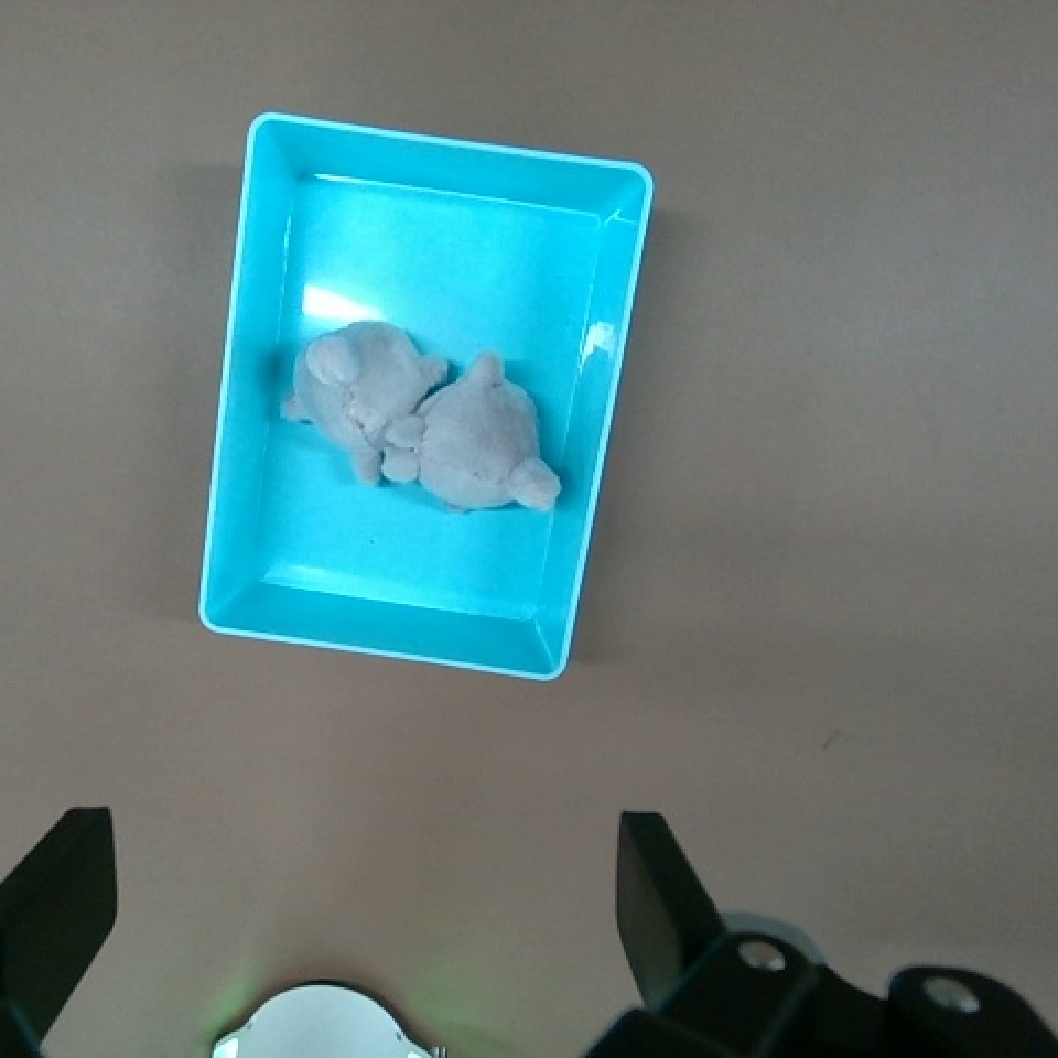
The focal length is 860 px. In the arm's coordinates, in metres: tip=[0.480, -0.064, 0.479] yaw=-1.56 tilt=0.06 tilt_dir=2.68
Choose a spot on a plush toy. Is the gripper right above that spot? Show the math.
Plush toy: pixel (360, 375)
Spot straight below the gripper: (424, 528)
Gap right in the picture ≈ -0.038 m
Gap up in the picture ≈ 0.110 m
Picture right, in the arm's axes = (cos(yaw), sin(yaw)) = (cos(-1.56), sin(-1.56)) = (0.011, -1.000)
Picture up, in the arm's axes = (-sin(yaw), cos(yaw)) = (1.000, 0.011)
Move = gap right × picture right + gap up × picture up = -0.038 × (0.011, -1.000) + 0.110 × (1.000, 0.011) = (0.110, 0.039) m
Target = tip + move = (0.480, -0.064) + (0.110, 0.039) = (0.590, -0.025) m
Distance to move = √(0.110² + 0.039²) = 0.117 m
Lined up (within 0.02 m)? 0.117 ≥ 0.02, so no
